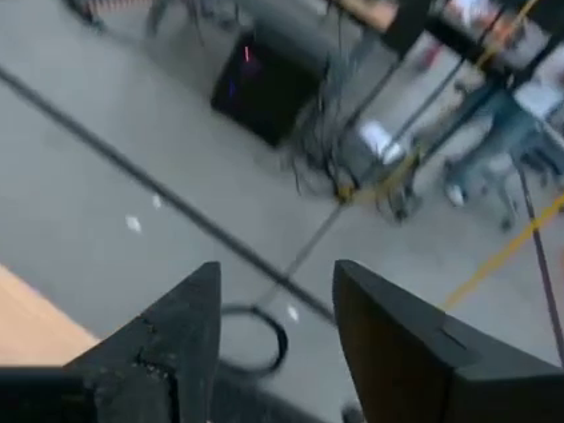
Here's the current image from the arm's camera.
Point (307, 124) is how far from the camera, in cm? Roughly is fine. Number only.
246
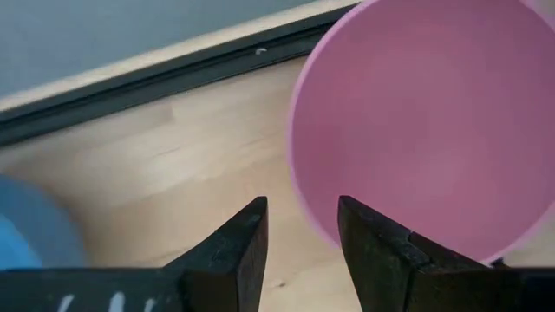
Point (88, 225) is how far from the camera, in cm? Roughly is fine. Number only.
21
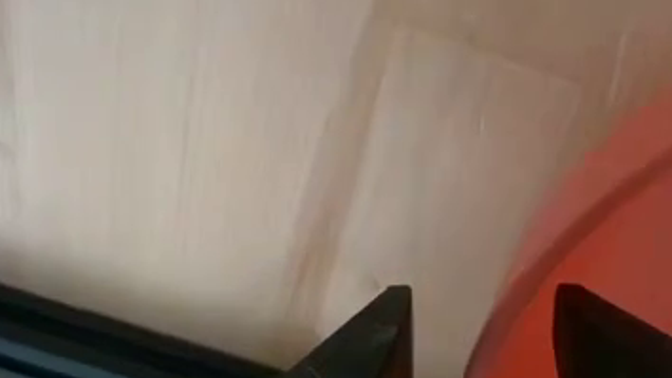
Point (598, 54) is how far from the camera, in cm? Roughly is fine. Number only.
13
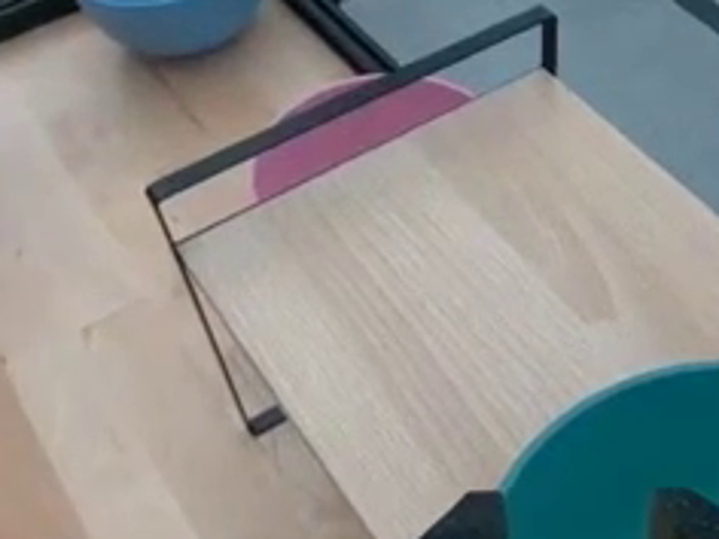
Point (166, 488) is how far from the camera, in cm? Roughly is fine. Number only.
53
